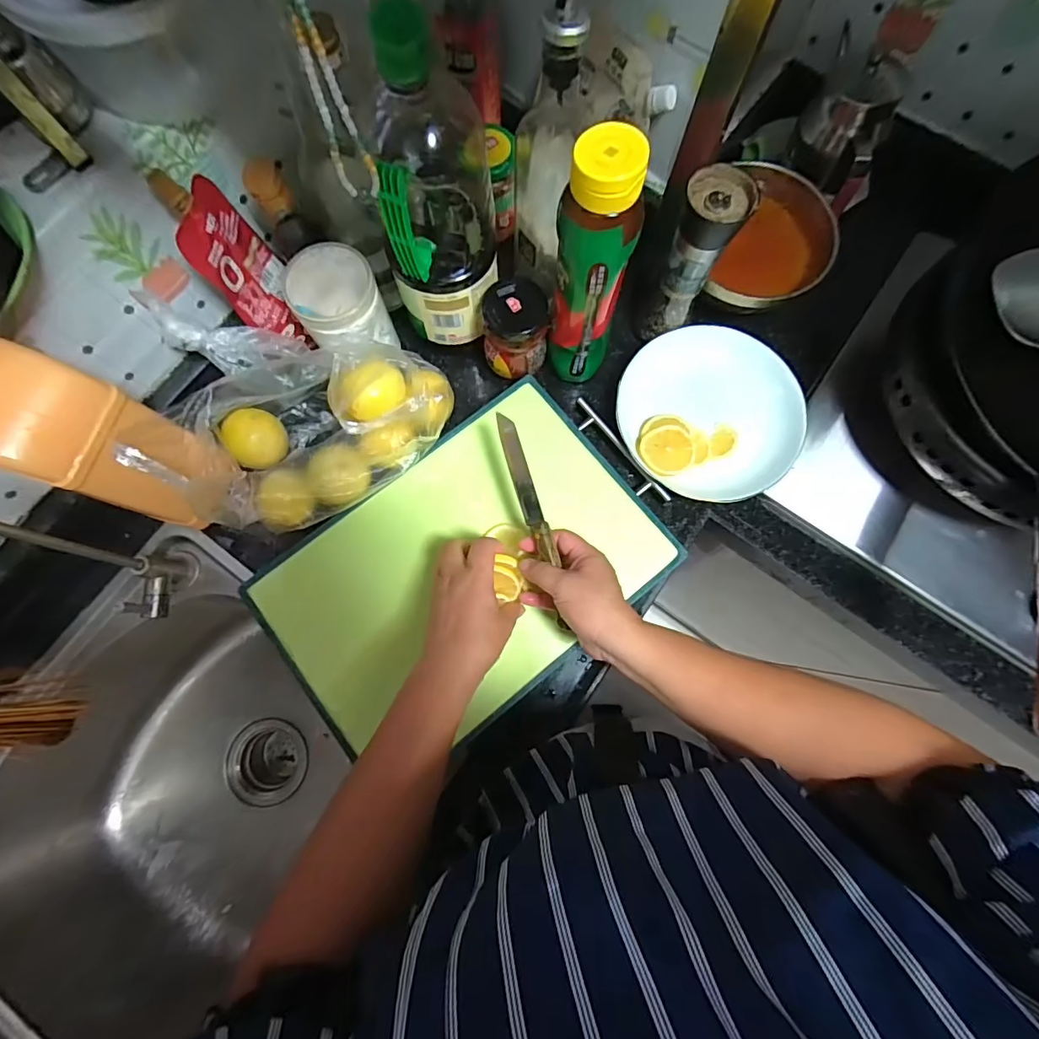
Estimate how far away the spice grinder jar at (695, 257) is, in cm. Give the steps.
Edges: (741, 169), (639, 336)
Real size ≈ 19.8 cm
Size in pixels = √((741 − 639)² + (336 − 169)²) = 196 px
Focal length ≈ 480 px
Depth = focal length × real size ÷ size in pixels = 480 × 19.8 ÷ 196 = 48.5 cm
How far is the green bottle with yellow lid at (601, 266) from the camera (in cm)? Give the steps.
Edges: (618, 120), (565, 381)
Real size ≈ 24.7 cm
Size in pixels = √((618 − 565)² + (381 − 120)²) = 266 px
Depth = focal length × real size ÷ size in pixels = 480 × 24.7 ÷ 266 = 44.6 cm
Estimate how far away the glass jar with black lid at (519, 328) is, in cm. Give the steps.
Edges: (513, 277), (519, 379)
Real size ≈ 10.9 cm
Size in pixels = √((519 − 513)² + (379 − 277)²) = 102 px
Depth = focal length × real size ÷ size in pixels = 480 × 10.9 ÷ 102 = 51.3 cm
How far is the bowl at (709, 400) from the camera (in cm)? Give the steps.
Edges: (615, 413), (807, 413)
Real size ≈ 21.0 cm
Size in pixels = 807 − 615 = 192 px
Depth = focal length × real size ÷ size in pixels = 480 × 21.0 ÷ 192 = 52.5 cm
